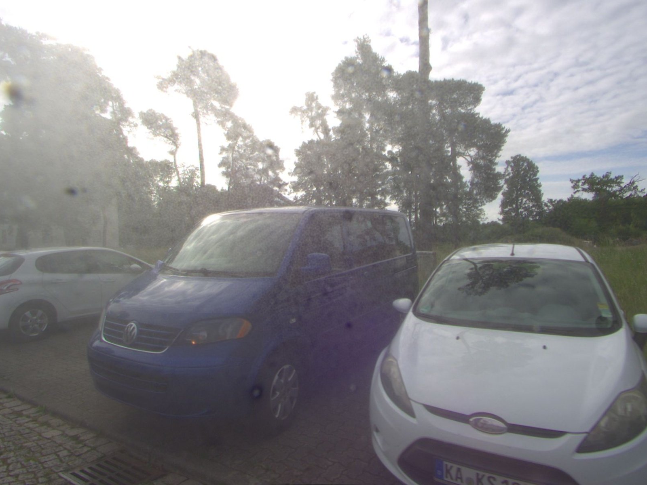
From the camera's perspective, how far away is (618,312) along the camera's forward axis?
8.75 feet

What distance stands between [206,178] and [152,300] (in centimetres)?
3258

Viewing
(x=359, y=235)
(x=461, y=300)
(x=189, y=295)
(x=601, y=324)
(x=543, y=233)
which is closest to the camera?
(x=189, y=295)

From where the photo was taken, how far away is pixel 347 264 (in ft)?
13.9

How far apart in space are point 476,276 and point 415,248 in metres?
1.61

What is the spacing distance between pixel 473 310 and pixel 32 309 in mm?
6739

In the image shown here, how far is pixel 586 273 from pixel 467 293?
1.08 meters

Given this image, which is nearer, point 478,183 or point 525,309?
point 525,309

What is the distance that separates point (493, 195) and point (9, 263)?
43.8 meters

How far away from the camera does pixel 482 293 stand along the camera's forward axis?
4.22 meters

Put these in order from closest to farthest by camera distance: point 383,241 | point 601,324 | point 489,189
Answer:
point 601,324, point 383,241, point 489,189

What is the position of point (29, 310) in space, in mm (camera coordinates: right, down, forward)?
(-4796, 1058, 6351)

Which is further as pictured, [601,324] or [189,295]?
[601,324]

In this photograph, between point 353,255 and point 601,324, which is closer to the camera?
point 601,324

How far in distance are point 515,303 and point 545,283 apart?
394mm

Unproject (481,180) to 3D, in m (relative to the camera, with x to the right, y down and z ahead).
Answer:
(17.26, -6.50, 43.87)

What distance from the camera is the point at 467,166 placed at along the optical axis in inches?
1845

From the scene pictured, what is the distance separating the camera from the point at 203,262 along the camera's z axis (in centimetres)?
377

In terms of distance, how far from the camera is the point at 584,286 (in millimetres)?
4438

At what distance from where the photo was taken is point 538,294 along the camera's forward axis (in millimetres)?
4532

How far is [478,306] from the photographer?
420 centimetres

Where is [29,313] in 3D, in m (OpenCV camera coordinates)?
(-4.81, 1.11, 6.37)

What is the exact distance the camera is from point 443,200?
53.6 metres
